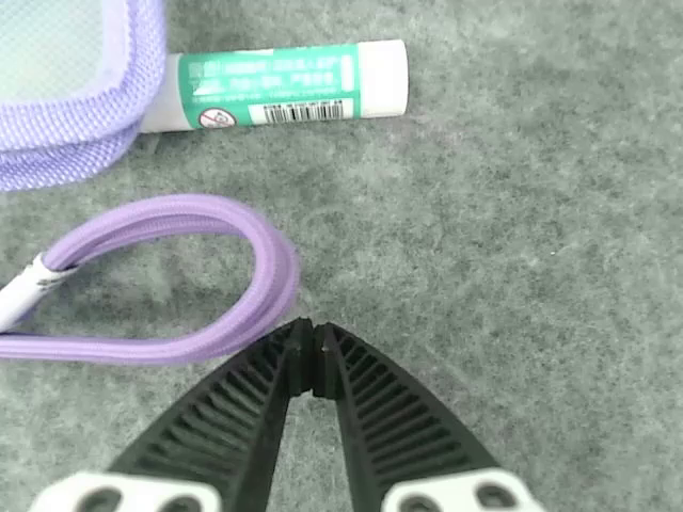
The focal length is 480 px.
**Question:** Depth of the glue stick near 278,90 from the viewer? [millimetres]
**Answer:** Estimated at 127 millimetres.

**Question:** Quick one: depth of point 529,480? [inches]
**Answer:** I'd estimate 5.1 inches.

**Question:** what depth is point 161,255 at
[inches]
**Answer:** I'd estimate 5.3 inches.

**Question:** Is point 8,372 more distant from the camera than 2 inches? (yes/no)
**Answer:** yes

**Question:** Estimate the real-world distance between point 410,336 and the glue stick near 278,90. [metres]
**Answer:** 0.075 metres

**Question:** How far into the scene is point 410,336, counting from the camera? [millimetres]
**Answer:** About 134 millimetres.

